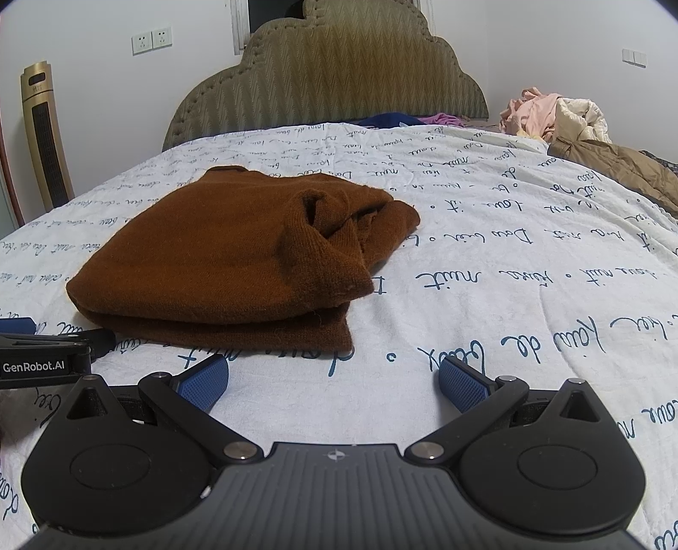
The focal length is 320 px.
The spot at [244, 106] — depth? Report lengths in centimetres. About 119.9 centimetres.
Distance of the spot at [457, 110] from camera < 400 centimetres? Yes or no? Yes.
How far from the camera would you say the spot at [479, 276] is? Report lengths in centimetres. About 20.7 centimetres.
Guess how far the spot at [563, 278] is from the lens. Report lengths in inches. About 7.7 inches.
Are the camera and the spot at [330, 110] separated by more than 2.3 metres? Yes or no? No.
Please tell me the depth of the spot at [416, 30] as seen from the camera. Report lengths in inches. About 55.7 inches.
